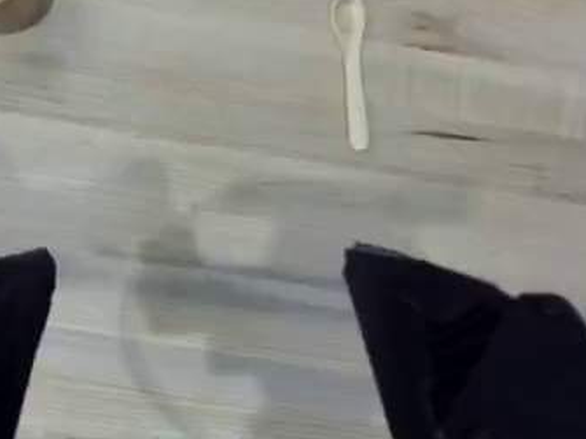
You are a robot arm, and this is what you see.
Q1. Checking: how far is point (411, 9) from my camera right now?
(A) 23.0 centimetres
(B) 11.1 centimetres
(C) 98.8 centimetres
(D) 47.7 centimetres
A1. (D) 47.7 centimetres

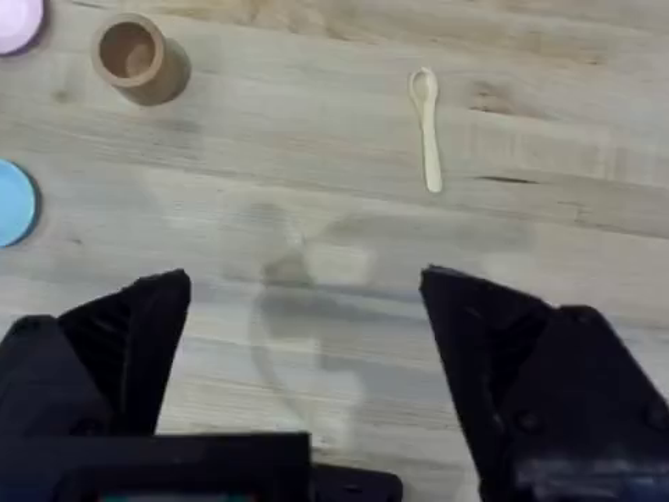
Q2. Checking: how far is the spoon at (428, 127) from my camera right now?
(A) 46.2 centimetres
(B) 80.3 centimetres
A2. (A) 46.2 centimetres

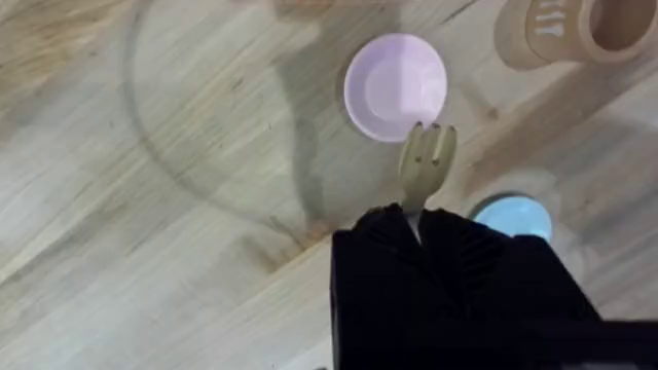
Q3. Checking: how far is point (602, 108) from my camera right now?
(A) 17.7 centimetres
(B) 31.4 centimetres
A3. (B) 31.4 centimetres

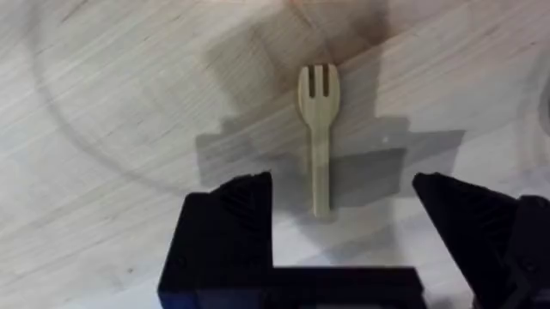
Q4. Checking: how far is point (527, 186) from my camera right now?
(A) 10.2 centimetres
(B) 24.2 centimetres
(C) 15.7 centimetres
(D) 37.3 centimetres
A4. (B) 24.2 centimetres

